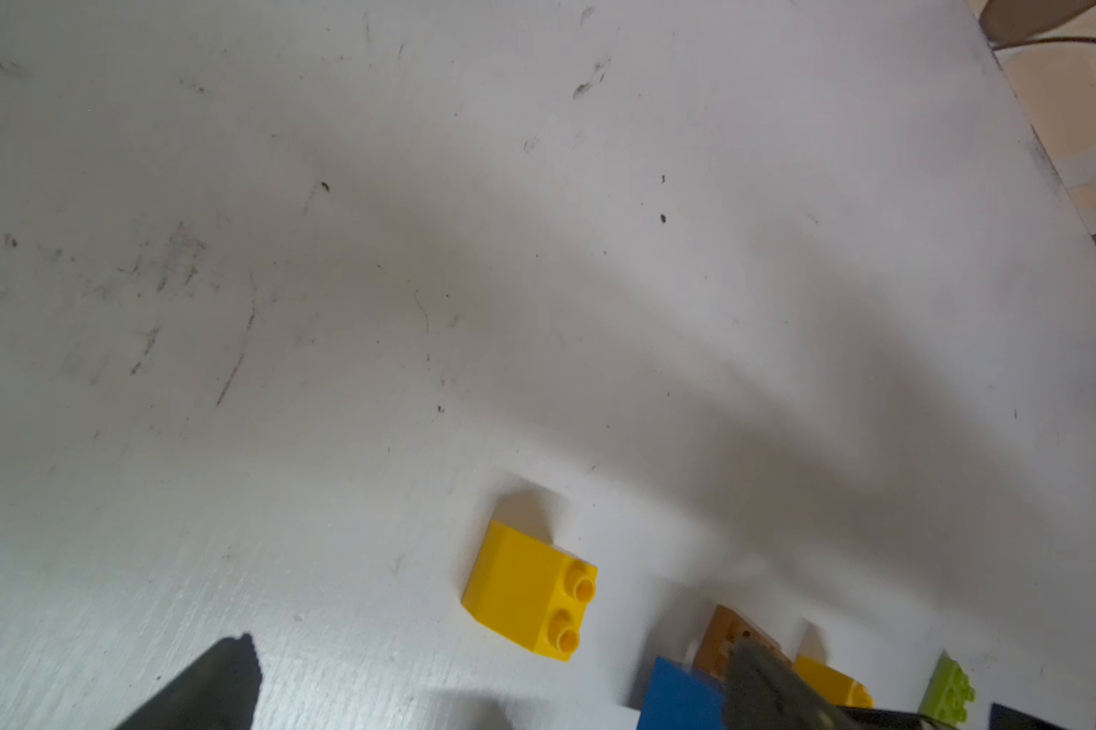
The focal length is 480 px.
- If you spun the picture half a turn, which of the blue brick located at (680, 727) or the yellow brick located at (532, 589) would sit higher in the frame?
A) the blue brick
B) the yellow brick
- A)
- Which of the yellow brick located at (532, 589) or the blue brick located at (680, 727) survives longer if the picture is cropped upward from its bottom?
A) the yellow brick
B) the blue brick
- A)
